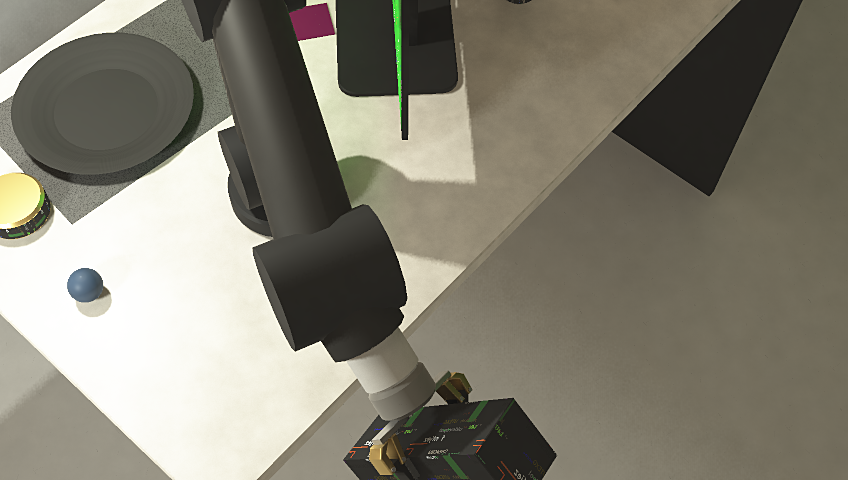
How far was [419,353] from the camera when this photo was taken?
2.272 meters

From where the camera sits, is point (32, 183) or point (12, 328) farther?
point (12, 328)

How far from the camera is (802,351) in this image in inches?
90.23

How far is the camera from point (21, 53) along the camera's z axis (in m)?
1.946

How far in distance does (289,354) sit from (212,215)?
0.745ft

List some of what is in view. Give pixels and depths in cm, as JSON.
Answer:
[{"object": "ball", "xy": [85, 285], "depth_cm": 126.2}, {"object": "tile", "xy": [312, 22], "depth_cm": 153.3}]

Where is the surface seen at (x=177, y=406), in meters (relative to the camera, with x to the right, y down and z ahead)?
(-0.289, 0.195, 1.226)

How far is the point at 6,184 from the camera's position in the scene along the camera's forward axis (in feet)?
4.392

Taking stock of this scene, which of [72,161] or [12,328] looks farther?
[12,328]

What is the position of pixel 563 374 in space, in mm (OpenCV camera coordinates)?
(301, 290, 2253)

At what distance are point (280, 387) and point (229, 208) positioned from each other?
0.265 m

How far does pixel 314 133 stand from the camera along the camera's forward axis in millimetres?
997

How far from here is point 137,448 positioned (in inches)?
84.68

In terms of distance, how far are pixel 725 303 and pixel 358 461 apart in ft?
4.892

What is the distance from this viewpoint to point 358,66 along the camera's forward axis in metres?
1.482

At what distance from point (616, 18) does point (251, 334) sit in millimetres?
720

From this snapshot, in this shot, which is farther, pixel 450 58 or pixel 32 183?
pixel 450 58

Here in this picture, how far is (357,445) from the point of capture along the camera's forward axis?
108.5 centimetres
